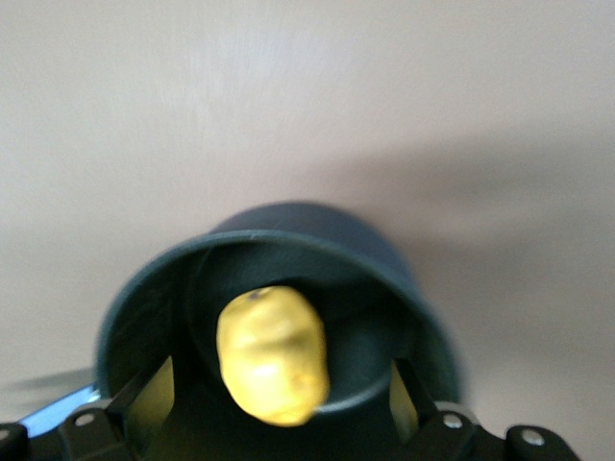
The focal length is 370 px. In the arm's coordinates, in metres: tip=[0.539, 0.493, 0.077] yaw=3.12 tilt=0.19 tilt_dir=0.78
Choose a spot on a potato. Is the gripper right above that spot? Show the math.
Potato: at (273, 353)
Going straight down, the gripper lands at: (297, 327)
Offset right in the picture: about -0.012 m
Offset up in the picture: about -0.009 m
Picture right, in the arm's axes = (cos(yaw), sin(yaw)) = (cos(3.12), sin(3.12)) = (-1.000, 0.022)
Picture up, in the arm's axes = (-sin(yaw), cos(yaw)) = (-0.022, -1.000)
Move = offset right * picture right + offset up * picture up = -0.012 * (-1.000, 0.022) + (-0.009) * (-0.022, -1.000) = (0.012, 0.009) m
New position = tip + move = (0.539, 0.493) + (0.012, 0.009) = (0.551, 0.502) m
Distance to move = sqrt(0.012^2 + 0.009^2) = 0.015 m
Lined up (within 0.02 m)? 0.015 < 0.02, so yes
